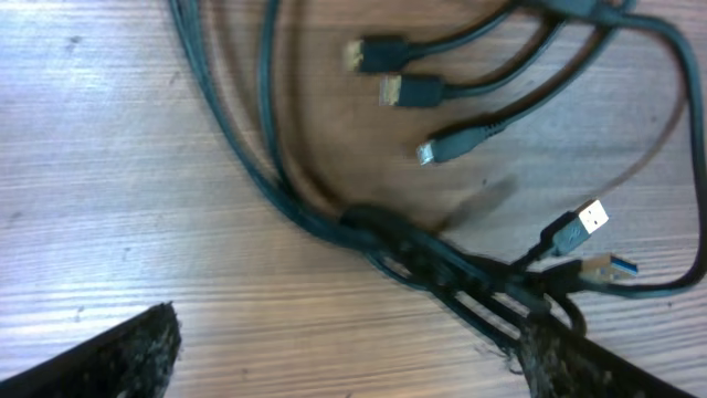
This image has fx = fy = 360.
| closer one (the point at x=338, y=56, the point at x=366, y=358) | the point at x=338, y=56 |
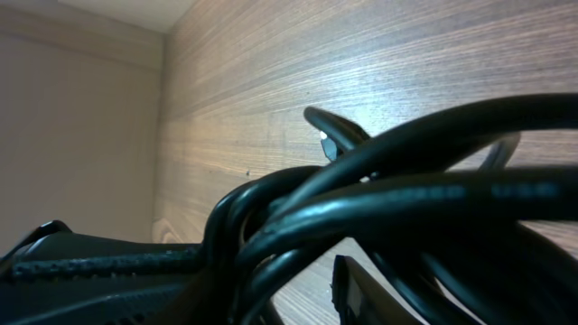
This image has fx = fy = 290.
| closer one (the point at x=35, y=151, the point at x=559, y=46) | the point at x=559, y=46 |
